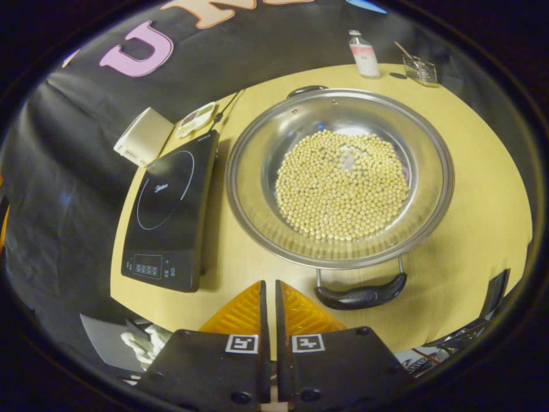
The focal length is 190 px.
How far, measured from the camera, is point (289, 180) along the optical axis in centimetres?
27.8

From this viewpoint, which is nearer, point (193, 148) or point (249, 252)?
point (249, 252)

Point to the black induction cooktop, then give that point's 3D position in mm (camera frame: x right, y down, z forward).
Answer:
(169, 212), at (-184, 13, 285)

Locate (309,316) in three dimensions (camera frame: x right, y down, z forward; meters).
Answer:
(0.022, 0.074, 0.090)

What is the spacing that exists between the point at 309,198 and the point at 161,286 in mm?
279

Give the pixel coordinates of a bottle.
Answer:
[363,54]

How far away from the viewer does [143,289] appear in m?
0.32

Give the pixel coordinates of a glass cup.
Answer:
(421, 69)

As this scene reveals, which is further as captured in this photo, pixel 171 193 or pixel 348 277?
pixel 171 193

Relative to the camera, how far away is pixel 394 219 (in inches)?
7.66

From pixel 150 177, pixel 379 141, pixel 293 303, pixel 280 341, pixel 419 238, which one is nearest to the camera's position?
pixel 280 341

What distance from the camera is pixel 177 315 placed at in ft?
0.85

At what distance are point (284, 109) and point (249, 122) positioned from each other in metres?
0.18

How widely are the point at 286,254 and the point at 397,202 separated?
0.534ft

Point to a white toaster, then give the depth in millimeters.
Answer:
[141,137], 444 millimeters

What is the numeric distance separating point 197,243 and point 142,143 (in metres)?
0.48

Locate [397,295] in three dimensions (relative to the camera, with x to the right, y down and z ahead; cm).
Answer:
(15.1, 12.0, 16.0)

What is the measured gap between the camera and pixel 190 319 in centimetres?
24.6

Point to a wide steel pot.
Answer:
[255, 172]

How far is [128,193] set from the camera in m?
0.54

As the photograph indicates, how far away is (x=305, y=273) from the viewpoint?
8.77 inches

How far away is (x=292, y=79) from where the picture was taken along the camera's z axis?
17.73 inches
